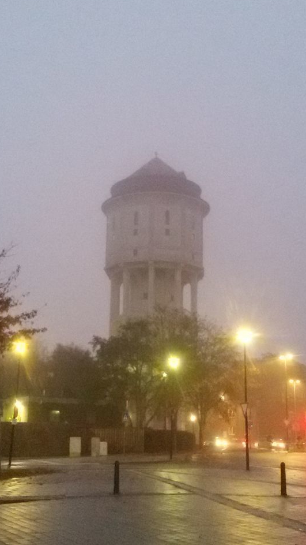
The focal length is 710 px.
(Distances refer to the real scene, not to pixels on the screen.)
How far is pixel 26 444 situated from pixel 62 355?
26300mm

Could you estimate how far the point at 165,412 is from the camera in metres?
56.4

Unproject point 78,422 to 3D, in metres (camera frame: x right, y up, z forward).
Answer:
(-6.26, -12.49, 59.46)

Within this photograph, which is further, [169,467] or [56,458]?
[56,458]

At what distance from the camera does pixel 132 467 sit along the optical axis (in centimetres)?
2962

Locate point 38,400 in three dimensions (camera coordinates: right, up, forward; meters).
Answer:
(-9.67, -10.76, 60.06)

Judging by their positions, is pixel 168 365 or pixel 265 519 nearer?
pixel 265 519

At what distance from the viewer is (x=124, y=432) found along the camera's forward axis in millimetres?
48507

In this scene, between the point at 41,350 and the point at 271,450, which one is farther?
the point at 41,350

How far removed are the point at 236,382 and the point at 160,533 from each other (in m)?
45.9

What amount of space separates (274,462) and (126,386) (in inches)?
805

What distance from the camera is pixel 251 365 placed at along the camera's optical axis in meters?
60.8

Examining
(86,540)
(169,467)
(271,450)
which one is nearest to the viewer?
(86,540)

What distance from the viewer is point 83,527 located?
12227 mm

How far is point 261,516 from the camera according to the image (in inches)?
568

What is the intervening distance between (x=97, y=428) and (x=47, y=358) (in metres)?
27.6

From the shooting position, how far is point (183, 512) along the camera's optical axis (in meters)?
14.6

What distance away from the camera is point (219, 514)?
14.5 m

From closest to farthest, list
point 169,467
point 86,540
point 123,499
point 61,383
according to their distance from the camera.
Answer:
point 86,540 → point 123,499 → point 169,467 → point 61,383

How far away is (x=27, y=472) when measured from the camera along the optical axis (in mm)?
25042

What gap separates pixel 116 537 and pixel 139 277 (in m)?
62.0

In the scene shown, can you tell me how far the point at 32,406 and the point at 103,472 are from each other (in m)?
33.7

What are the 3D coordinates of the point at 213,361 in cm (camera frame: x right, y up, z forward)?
(477, -697, 5620)
